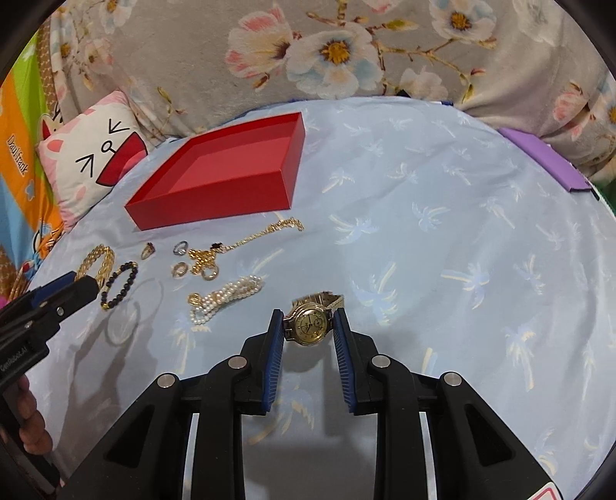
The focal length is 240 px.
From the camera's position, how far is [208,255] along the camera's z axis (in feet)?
0.751

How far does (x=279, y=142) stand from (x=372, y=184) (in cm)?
21.9

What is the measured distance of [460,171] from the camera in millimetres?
274

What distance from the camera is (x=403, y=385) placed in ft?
0.198

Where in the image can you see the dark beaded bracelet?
[119, 284]

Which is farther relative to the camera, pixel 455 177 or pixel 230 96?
pixel 230 96

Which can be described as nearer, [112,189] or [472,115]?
[472,115]

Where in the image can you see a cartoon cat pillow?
(92, 162)

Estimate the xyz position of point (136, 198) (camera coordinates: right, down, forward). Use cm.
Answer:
(-26.0, -9.0, 27.9)

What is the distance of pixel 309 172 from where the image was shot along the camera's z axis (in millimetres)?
309

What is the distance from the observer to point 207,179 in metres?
0.352

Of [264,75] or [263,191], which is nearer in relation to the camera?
[263,191]

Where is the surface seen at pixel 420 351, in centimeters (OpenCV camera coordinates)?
(7.3, 6.1, 13.6)

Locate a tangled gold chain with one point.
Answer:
[246,240]

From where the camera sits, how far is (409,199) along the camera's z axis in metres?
0.241

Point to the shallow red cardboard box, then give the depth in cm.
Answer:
(216, 200), 24.9 cm

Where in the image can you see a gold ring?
(147, 250)

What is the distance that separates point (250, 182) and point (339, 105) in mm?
352

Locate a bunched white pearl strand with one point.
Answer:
[223,296]

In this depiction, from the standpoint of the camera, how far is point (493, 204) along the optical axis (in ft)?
0.698

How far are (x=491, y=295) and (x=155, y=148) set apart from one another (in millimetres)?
838

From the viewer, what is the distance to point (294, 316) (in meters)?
0.110

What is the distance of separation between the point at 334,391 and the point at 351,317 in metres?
0.054
